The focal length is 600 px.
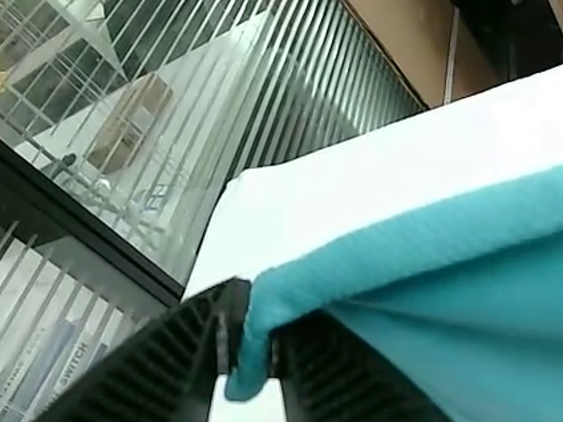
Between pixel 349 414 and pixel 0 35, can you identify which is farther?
pixel 0 35

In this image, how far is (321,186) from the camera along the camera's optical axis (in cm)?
67.7

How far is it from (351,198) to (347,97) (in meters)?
0.663

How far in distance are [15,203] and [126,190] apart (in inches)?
7.04

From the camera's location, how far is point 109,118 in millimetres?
765

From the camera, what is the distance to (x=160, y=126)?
83.3 centimetres

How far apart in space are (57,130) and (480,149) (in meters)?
0.471

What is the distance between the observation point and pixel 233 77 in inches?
38.52

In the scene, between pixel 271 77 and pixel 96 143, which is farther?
pixel 271 77

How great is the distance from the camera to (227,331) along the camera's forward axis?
0.391 feet

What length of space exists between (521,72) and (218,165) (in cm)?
127.5

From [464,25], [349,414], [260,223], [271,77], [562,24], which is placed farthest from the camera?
[464,25]

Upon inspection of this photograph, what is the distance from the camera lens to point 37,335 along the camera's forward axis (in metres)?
0.638

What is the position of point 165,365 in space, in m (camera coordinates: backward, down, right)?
(-0.101, 0.026, -0.019)

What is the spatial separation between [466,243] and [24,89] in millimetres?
669

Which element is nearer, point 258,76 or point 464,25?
point 258,76

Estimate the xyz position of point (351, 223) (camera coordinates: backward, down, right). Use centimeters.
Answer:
(-60.9, 1.3, 7.1)

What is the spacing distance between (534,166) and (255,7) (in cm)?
69.4

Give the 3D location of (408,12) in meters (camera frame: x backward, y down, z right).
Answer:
(-1.502, -0.500, 0.319)

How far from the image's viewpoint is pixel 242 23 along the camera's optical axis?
1027mm

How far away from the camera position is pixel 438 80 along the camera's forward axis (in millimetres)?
1563

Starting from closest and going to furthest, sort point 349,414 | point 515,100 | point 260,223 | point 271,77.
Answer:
1. point 349,414
2. point 515,100
3. point 260,223
4. point 271,77

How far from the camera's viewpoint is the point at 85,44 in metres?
0.759
